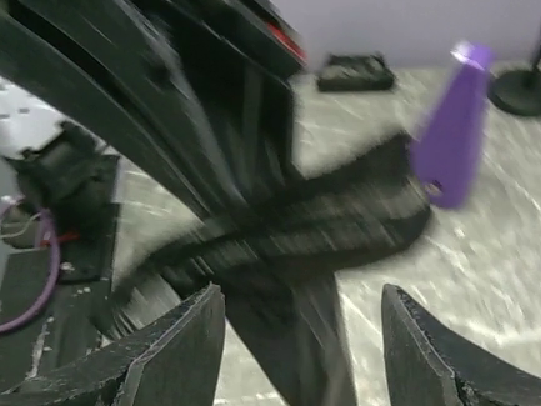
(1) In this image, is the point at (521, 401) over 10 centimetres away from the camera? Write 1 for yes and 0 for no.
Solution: 0
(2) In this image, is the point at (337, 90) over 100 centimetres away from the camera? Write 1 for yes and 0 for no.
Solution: 0
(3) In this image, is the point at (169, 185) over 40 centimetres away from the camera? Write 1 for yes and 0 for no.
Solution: 0
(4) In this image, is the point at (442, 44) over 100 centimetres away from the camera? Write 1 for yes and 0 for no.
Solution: 0
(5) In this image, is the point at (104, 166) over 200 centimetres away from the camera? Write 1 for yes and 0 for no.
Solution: 0
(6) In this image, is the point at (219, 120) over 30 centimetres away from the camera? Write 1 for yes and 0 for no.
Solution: 0
